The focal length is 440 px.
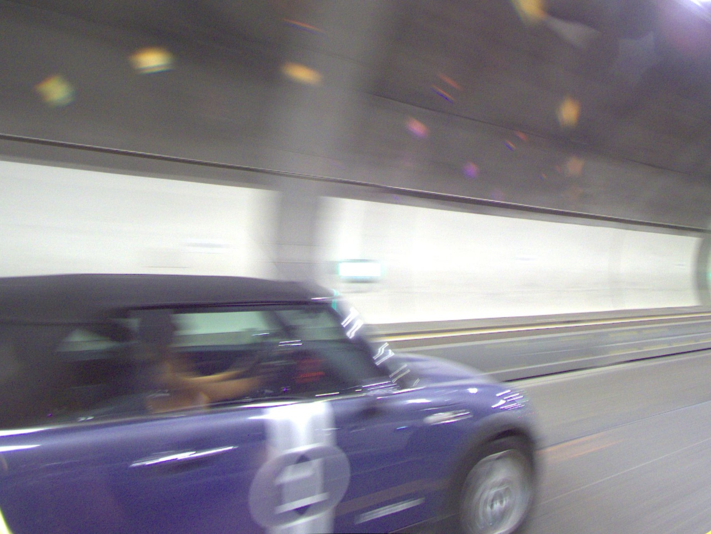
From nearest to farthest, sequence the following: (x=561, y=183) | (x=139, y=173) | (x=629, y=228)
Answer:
(x=139, y=173)
(x=561, y=183)
(x=629, y=228)

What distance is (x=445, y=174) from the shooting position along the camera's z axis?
1149cm

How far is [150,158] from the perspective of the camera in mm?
8311

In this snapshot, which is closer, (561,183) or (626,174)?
(561,183)

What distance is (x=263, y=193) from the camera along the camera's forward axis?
31.2 feet

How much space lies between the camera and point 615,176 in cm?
1453

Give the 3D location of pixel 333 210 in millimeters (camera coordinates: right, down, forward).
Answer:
(-521, -1299, 10442)

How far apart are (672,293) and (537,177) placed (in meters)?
10.4

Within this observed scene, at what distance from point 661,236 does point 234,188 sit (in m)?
17.5

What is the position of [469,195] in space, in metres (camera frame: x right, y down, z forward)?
(3.19, -1.92, 12.22)

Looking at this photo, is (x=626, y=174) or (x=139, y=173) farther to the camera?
(x=626, y=174)

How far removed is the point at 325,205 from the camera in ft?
33.7

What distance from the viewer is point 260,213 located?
31.5 feet

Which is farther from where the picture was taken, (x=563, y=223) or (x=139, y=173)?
(x=563, y=223)

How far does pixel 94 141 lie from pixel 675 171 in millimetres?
18069

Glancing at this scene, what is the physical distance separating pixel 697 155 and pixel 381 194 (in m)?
12.8

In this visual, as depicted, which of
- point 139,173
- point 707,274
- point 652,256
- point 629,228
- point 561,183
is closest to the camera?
point 139,173

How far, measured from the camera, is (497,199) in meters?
12.8

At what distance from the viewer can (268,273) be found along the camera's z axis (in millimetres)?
9827

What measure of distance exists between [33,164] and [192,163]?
100 inches

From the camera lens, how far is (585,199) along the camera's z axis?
14621 millimetres

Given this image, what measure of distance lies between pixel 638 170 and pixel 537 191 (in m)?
4.51

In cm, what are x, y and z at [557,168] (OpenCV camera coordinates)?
(614, -286, 1322)
